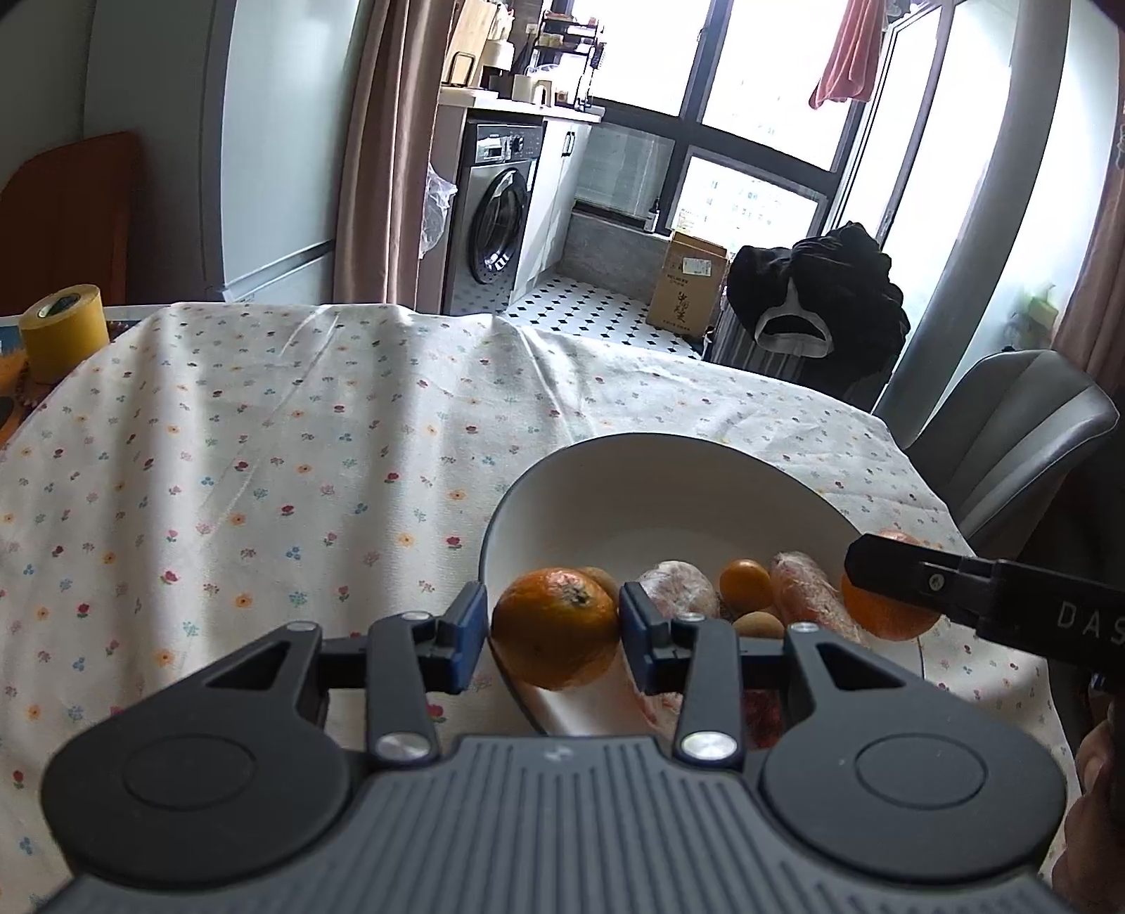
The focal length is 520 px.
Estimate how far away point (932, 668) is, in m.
0.230
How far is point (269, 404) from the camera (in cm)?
28.9
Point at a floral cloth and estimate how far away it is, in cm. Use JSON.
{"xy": [232, 474], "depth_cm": 24.0}
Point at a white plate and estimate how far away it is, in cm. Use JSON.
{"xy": [615, 503], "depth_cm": 25.7}
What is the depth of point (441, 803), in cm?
4.9
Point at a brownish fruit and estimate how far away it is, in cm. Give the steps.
Pixel: (553, 620)
Edge pixels: (554, 568), (554, 690)
Span in the image = 690 − 568 = 122 px
Actual span ≈ 3.2 cm
Distance = focal length × actual span / span in the image = 520 × 3.2 / 122 = 13.6 cm
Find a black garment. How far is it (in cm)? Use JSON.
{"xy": [837, 271], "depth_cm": 96.6}
